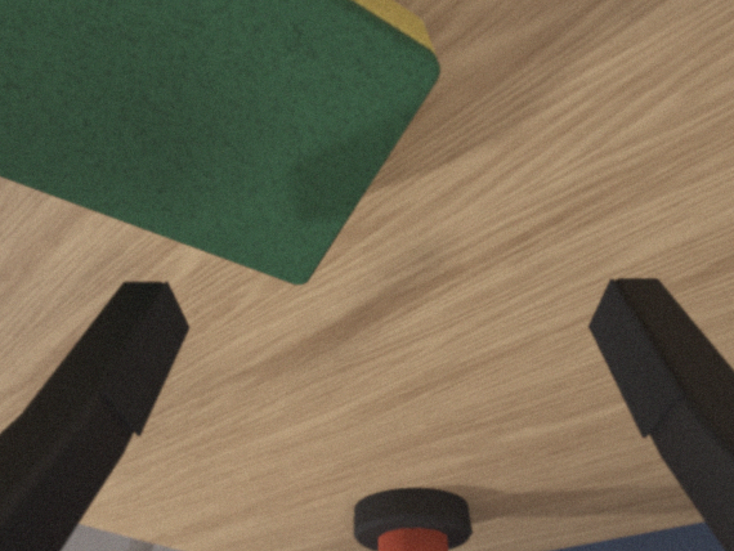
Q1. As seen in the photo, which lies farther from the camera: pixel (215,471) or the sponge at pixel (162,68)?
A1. pixel (215,471)

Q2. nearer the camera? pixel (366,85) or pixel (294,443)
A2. pixel (366,85)

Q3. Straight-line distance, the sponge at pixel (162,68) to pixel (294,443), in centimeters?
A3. 23.2

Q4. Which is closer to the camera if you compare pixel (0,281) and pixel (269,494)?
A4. pixel (0,281)

